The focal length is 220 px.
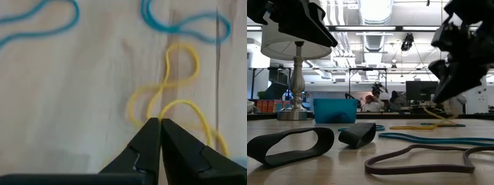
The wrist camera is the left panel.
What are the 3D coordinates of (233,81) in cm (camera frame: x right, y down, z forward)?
(9.1, -0.9, 17.3)

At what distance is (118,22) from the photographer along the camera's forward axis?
0.184 meters

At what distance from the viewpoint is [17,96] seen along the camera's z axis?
0.158 metres

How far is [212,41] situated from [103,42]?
93 mm

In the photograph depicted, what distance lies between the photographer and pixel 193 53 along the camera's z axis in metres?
0.179

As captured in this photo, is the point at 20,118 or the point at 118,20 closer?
the point at 20,118

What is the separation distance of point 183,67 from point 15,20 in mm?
138

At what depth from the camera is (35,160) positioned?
14.4 cm

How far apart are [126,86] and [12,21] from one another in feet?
0.337

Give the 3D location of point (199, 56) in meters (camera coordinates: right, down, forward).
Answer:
(0.064, -0.030, 0.178)

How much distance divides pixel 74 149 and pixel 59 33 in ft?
0.300

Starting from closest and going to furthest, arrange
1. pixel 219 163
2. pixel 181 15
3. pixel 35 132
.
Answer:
pixel 219 163
pixel 35 132
pixel 181 15

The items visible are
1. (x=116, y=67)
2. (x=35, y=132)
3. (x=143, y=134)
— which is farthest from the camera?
(x=116, y=67)

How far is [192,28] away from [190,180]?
156 millimetres

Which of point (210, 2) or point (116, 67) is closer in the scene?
point (116, 67)

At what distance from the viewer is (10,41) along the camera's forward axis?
0.172 m

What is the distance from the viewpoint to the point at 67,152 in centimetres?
14.7

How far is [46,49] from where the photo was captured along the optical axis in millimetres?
172

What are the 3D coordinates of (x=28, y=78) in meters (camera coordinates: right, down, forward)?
(-0.067, -0.010, 0.163)

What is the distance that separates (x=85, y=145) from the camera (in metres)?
0.149

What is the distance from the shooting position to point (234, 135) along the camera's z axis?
0.157 meters

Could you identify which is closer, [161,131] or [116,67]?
[161,131]

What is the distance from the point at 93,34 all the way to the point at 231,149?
0.139m
